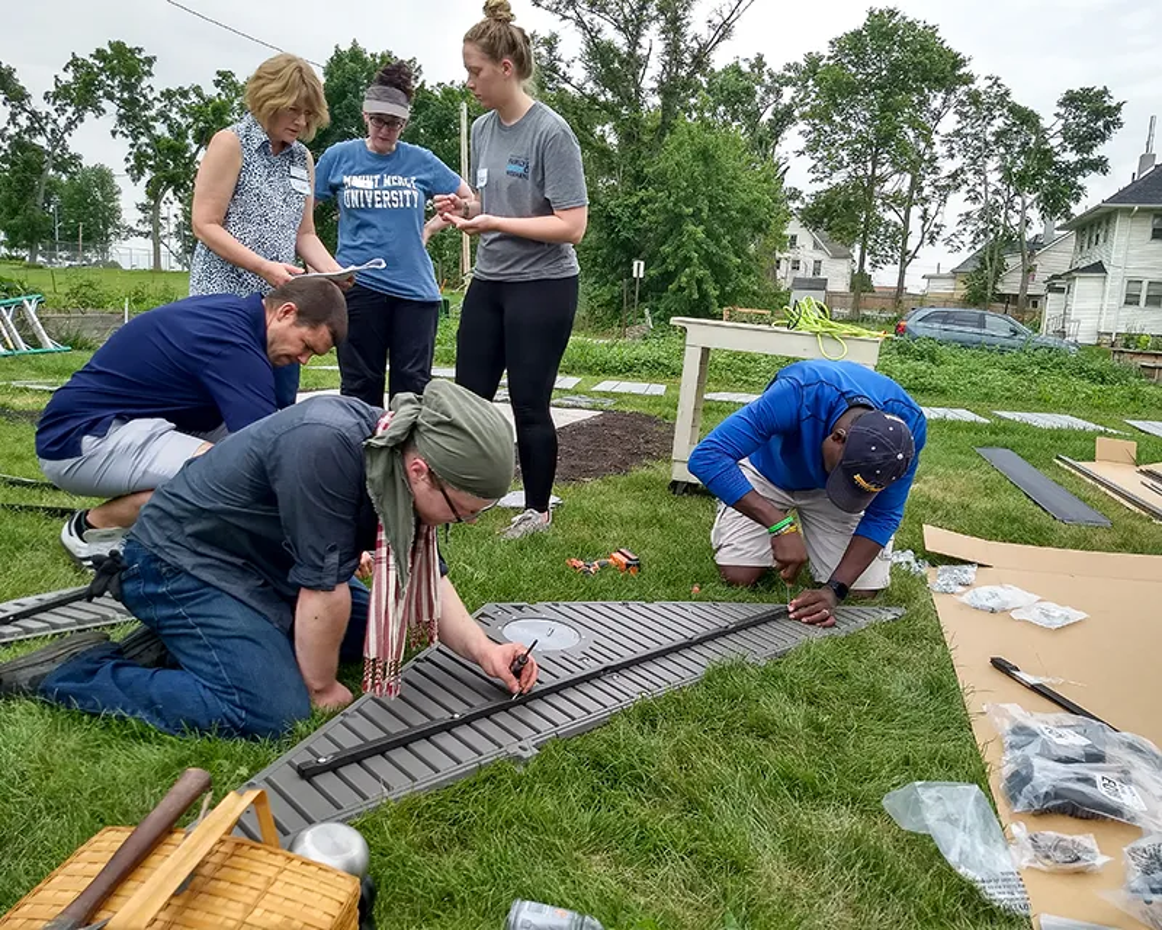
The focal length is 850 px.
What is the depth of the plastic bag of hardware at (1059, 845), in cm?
171.5
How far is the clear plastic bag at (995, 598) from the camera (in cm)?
313.9
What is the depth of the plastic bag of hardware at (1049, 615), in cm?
299.3
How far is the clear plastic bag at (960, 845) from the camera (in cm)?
175.6
